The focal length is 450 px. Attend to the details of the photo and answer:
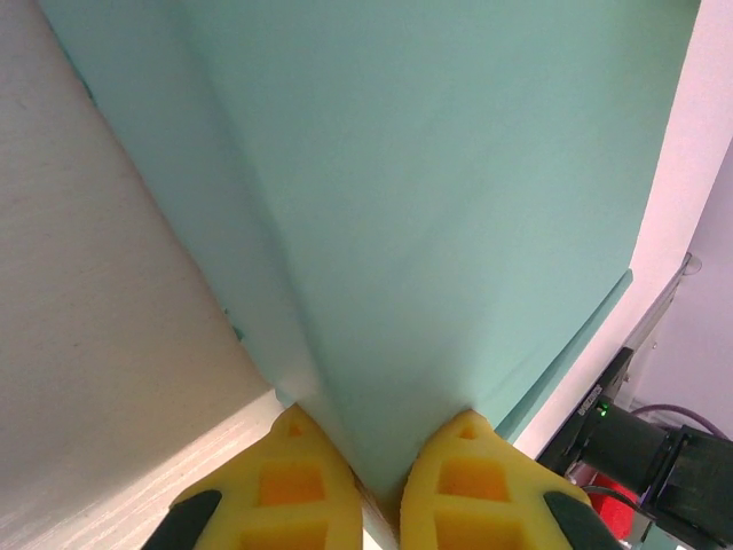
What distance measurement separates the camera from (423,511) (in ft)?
0.20

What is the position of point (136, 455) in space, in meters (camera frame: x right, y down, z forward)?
(-0.042, 0.034, 0.083)

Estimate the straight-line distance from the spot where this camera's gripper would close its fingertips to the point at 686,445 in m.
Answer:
0.35

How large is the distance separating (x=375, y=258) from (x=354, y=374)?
1.7 centimetres

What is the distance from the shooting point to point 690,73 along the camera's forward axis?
10.04 inches

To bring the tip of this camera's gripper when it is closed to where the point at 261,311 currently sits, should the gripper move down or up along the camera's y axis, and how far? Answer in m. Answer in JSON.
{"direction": "up", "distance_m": 0.029}

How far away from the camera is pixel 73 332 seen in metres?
0.07

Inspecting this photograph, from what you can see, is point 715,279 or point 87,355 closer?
point 87,355

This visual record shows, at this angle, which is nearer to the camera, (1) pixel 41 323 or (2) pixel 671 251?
(1) pixel 41 323

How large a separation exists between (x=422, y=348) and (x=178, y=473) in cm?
5.8

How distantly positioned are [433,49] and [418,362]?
0.05 metres

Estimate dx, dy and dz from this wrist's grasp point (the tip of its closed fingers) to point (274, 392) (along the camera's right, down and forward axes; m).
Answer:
(-0.022, -0.007, 0.011)

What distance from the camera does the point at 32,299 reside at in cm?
6.1

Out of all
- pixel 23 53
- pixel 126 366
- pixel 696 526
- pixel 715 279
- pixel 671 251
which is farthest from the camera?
pixel 715 279

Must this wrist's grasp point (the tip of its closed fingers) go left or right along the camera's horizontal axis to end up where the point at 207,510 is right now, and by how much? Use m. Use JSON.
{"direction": "left", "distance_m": 0.023}

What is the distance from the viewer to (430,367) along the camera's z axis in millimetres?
79

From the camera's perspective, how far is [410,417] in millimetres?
79

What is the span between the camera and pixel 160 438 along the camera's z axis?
3.38 inches

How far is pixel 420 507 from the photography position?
63mm

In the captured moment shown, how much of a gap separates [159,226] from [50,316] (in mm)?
20

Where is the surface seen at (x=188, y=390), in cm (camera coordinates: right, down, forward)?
(-3.4, 2.2, 8.6)

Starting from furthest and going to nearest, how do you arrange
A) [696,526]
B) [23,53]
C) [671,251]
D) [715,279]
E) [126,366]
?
[715,279], [671,251], [696,526], [126,366], [23,53]

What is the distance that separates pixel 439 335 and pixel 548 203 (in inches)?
1.52

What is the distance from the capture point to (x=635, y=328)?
481mm

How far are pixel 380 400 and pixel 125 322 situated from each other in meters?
0.04

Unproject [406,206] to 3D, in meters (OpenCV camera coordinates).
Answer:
(0.006, -0.009, 0.061)

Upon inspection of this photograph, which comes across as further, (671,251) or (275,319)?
(671,251)
